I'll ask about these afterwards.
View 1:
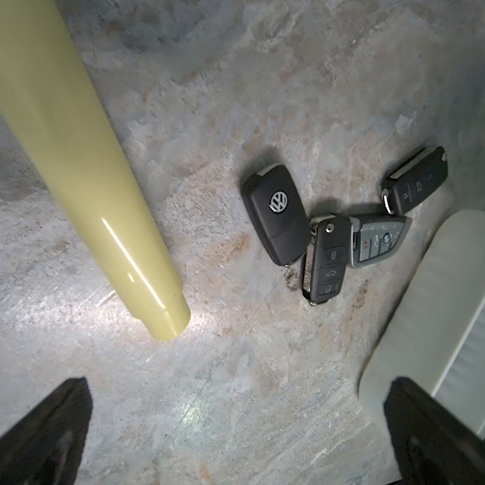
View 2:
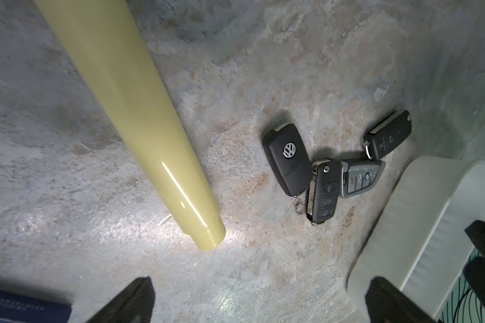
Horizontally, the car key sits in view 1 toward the right.
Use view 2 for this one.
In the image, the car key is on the right.
